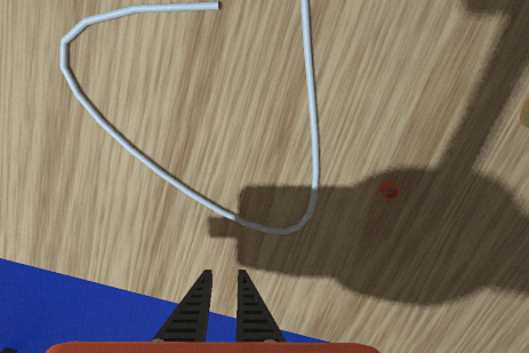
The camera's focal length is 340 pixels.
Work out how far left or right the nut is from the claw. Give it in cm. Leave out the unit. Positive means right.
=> 9.4
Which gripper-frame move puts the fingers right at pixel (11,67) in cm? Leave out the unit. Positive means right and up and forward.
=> -11.7, 8.6, 6.4
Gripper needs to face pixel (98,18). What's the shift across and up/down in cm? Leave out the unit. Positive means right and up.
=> -6.5, 11.0
